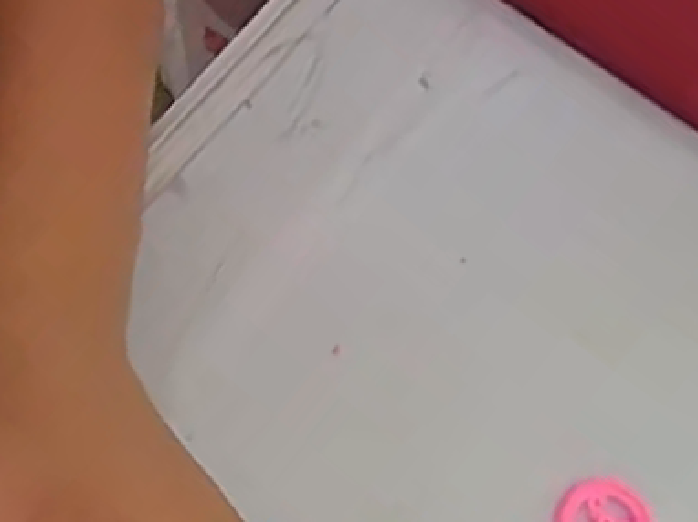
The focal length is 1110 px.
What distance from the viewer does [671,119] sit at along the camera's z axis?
41.0 cm

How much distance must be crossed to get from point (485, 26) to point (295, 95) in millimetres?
76

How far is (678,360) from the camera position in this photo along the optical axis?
1.244ft

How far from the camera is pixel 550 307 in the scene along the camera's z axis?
0.385 metres

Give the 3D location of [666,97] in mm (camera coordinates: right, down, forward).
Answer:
(113, -58, 415)

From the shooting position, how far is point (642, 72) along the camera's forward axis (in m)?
0.416

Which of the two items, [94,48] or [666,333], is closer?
[94,48]

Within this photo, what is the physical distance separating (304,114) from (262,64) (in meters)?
0.025

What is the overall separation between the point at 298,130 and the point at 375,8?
0.056 meters

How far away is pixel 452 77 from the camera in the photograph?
1.338 feet

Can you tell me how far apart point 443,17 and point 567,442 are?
0.162 meters

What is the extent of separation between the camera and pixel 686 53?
0.414 m

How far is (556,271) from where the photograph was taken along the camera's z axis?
38.9 cm

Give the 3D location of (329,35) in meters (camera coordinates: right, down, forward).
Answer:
(-0.007, -0.081, 0.410)

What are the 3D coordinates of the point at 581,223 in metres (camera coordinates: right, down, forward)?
(0.081, -0.013, 0.396)

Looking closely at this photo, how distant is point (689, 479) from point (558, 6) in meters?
0.176

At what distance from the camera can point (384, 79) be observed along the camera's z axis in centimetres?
40.6

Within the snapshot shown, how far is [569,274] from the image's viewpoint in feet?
1.273

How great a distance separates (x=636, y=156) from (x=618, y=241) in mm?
34
